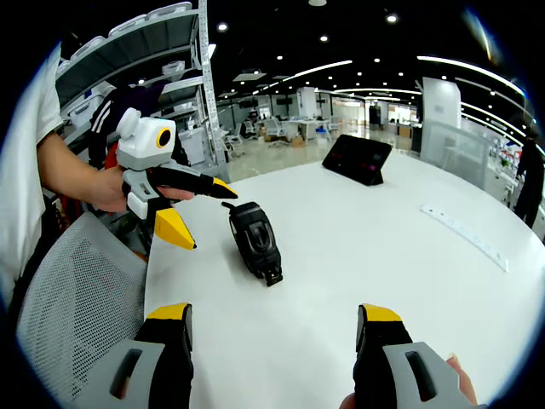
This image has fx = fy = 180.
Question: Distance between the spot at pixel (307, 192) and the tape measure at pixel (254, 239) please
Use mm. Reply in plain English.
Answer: roughly 264mm

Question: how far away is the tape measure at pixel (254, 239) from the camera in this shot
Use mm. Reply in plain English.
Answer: The tape measure at pixel (254, 239) sits about 214mm away.

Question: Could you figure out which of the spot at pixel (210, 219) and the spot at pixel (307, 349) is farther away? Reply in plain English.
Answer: The spot at pixel (210, 219) is deeper.

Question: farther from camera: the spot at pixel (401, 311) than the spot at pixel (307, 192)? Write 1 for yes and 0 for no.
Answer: 0

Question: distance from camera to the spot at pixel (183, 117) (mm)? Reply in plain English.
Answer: Close to 1955mm.

